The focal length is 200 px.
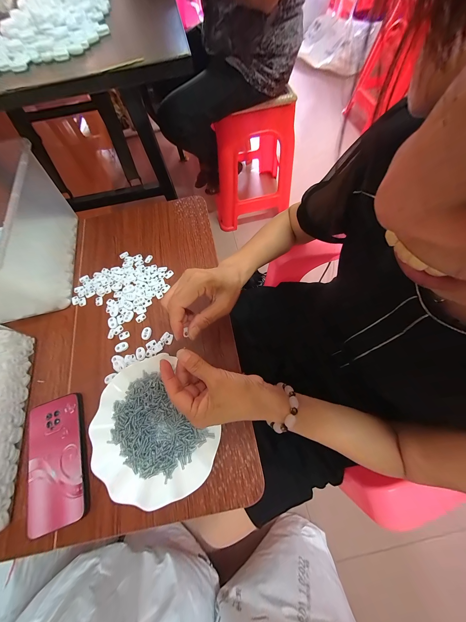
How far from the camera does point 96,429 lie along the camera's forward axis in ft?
0.953

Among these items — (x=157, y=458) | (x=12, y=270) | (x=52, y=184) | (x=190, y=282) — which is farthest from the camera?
(x=52, y=184)

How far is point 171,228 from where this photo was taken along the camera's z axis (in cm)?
44.3

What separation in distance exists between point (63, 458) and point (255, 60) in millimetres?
1013

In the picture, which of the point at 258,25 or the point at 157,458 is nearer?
the point at 157,458

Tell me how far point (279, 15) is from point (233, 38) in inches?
4.92

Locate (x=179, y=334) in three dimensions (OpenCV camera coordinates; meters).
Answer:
(-0.066, 0.028, 0.242)

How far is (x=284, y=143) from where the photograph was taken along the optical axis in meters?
0.799

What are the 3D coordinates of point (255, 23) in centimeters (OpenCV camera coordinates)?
(5.8, -73.1, 50.4)

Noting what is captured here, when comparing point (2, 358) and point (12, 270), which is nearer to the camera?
point (2, 358)

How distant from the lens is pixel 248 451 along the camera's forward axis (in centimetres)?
29.0

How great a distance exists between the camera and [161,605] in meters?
0.402

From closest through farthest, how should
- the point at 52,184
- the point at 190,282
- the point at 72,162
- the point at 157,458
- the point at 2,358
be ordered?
1. the point at 190,282
2. the point at 157,458
3. the point at 2,358
4. the point at 52,184
5. the point at 72,162

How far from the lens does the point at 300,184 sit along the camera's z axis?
2.083m

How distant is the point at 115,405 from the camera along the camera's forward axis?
301mm

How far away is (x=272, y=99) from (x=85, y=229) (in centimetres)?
74.7

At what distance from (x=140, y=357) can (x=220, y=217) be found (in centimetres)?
95.2

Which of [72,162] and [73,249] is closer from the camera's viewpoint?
[73,249]

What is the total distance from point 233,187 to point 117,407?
3.080 feet

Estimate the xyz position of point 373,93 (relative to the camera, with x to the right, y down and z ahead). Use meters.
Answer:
(0.908, -1.403, 1.283)

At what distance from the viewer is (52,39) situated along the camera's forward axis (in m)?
0.296

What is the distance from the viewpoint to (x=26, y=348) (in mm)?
348

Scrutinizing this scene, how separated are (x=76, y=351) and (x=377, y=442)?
19.14 inches
